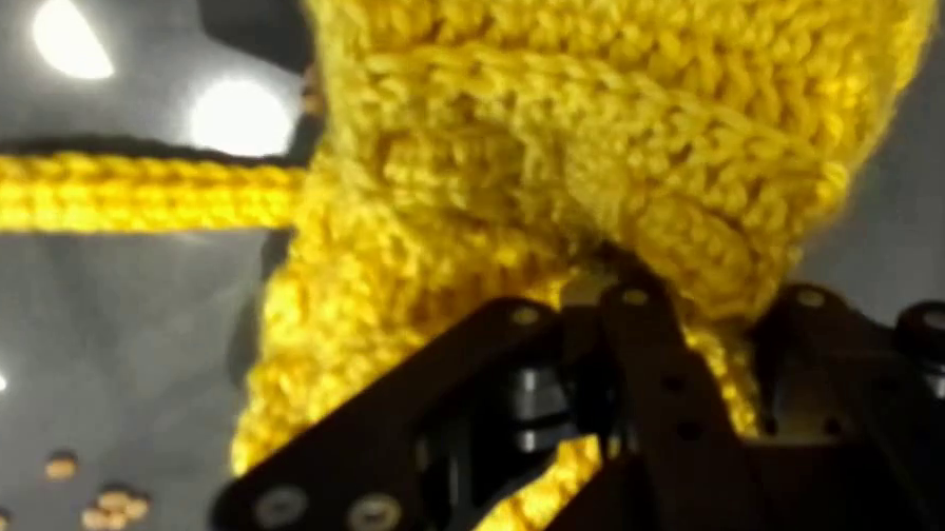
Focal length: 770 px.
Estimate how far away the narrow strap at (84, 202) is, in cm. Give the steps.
Actual span ≈ 1.5 cm
Edge pixels: (84, 154), (85, 233)
Span in pixels = √((85 - 84)² + (233 - 154)²) = 79 px
Depth = focal length × actual span / span in pixels = 770 × 1.5 / 79 = 14.6 cm
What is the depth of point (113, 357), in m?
0.168
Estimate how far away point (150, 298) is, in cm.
16.4
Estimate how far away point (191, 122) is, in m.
0.151
